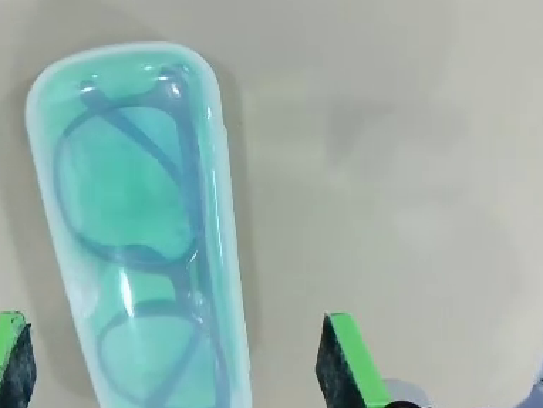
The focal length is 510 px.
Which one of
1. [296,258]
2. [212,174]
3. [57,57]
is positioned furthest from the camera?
[296,258]

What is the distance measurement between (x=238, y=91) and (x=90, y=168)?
5.9cm

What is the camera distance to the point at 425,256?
0.239 m

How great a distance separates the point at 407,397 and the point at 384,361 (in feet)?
0.529

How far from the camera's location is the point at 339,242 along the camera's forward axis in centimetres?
21.9

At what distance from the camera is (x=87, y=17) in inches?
6.16

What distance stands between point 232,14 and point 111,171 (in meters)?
0.069

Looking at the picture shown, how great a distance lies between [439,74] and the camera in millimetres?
207

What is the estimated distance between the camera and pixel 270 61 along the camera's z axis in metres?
0.183

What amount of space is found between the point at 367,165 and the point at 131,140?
0.317 ft

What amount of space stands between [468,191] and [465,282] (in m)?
0.052

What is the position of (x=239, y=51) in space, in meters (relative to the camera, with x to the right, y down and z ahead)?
(-0.011, -0.054, 0.177)

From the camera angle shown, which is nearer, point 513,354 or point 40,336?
point 40,336

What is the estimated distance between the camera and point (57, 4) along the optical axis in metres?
0.152

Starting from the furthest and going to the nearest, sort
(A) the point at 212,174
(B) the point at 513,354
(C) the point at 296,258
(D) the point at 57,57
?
(B) the point at 513,354
(C) the point at 296,258
(A) the point at 212,174
(D) the point at 57,57

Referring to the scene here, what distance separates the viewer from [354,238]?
0.221 m

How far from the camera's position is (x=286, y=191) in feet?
0.664

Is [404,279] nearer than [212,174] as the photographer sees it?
No

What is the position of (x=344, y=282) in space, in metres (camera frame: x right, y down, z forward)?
(0.033, 0.035, 0.228)

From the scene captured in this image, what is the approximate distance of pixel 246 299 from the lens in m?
0.213

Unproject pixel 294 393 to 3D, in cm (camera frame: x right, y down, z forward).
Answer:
(1.3, 9.3, 24.4)

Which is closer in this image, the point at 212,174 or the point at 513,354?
the point at 212,174

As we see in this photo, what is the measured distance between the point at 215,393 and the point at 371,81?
0.149 m
